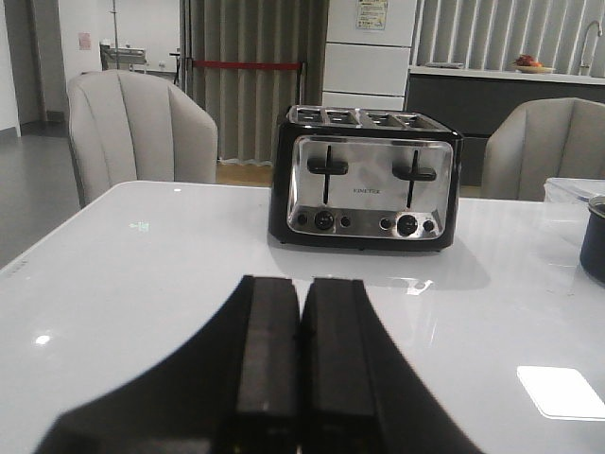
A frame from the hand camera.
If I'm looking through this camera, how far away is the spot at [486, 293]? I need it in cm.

55.7 centimetres.

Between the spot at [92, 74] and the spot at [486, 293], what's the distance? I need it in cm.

135.4 centimetres.

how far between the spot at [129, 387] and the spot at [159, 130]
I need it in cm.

160.4 centimetres.

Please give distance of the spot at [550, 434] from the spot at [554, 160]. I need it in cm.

151.0 centimetres.

